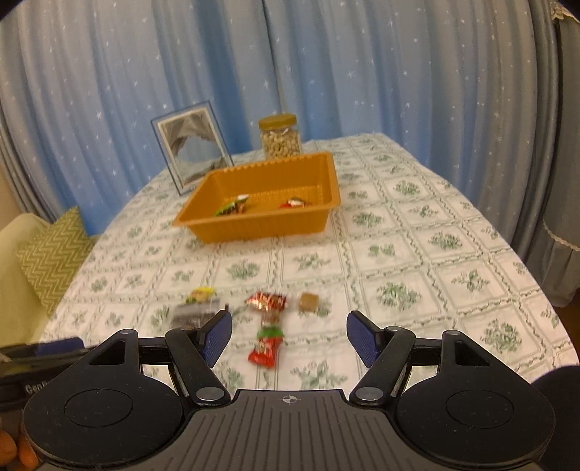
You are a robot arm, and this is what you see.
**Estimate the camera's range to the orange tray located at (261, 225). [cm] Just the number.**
41.5

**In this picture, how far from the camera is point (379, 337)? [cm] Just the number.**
9.4

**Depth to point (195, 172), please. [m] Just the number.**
0.649

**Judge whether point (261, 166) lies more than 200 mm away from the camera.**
yes

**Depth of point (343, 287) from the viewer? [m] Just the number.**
0.327

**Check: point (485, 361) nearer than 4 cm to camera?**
no

